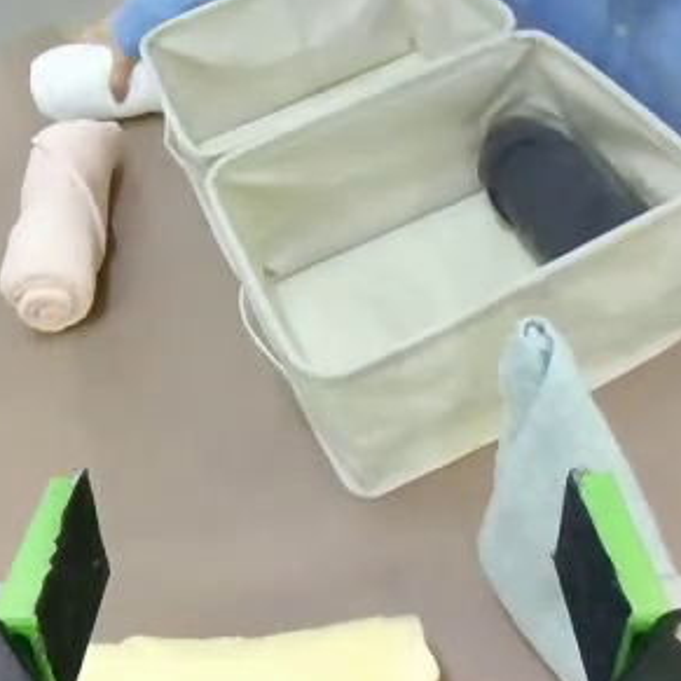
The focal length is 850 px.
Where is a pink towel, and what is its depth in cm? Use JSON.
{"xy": [59, 237], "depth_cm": 68.4}
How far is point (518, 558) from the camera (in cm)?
42.0
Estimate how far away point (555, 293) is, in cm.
47.2
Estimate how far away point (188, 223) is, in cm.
77.0
